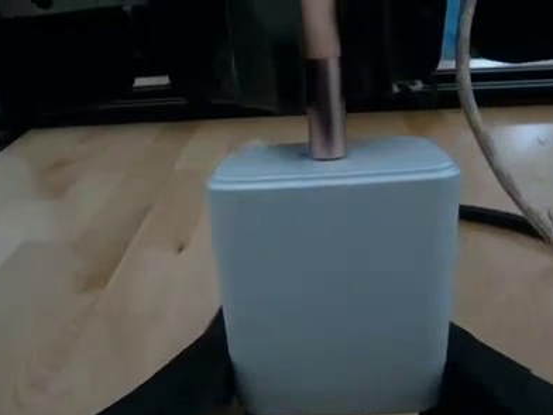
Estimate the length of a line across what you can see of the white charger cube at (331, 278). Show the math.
True size ≈ 3.8 cm
Edges: (219, 286), (455, 271)
Size in the image = √((455 − 219)² + (286 − 271)²) = 236 px
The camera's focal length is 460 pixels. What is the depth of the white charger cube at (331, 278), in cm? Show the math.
Depth = focal length × true size ÷ size in the image = 460 × 3.8 ÷ 236 = 7.4 cm
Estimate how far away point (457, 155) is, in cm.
37.9
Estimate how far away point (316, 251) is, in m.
0.071
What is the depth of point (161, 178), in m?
0.384
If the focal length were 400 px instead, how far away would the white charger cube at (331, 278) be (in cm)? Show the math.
Depth = focal length × true size ÷ size in the image = 400 × 3.8 ÷ 236 = 6.4 cm
